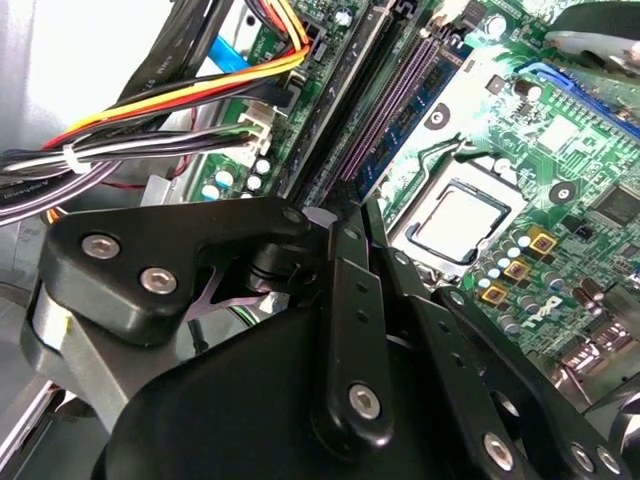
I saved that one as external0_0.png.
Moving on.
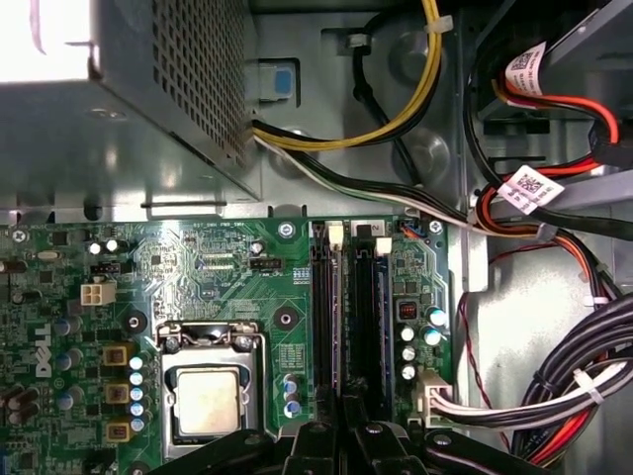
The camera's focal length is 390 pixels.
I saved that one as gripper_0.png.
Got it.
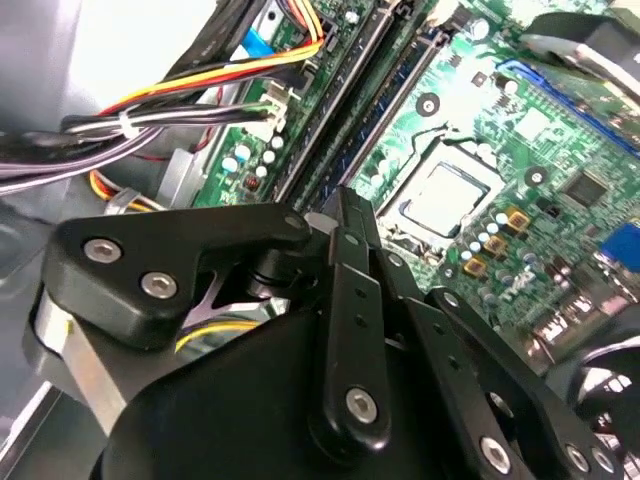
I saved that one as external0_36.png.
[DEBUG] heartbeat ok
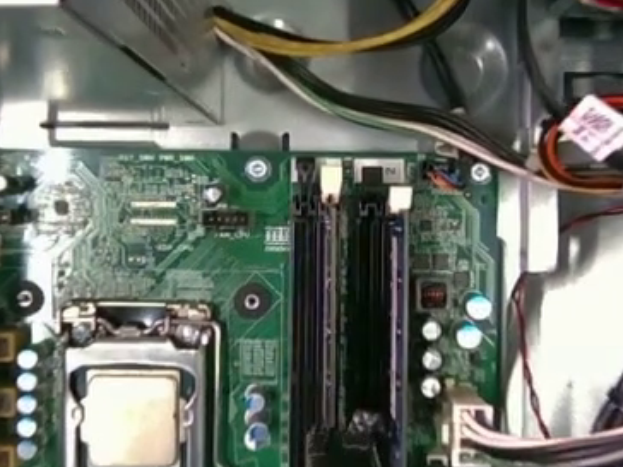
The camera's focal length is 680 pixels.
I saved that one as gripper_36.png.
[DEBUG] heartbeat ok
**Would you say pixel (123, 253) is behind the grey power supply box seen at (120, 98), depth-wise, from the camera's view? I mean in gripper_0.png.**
Yes.

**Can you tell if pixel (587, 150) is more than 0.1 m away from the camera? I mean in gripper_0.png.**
Yes.

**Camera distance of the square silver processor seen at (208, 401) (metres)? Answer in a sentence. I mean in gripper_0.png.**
The camera is separated from the square silver processor seen at (208, 401) by 0.186 m.

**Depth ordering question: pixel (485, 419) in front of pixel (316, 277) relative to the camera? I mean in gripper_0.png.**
Yes.

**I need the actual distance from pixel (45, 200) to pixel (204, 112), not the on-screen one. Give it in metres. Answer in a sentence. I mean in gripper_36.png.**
The distance separating pixel (45, 200) and pixel (204, 112) is roughly 0.067 m.

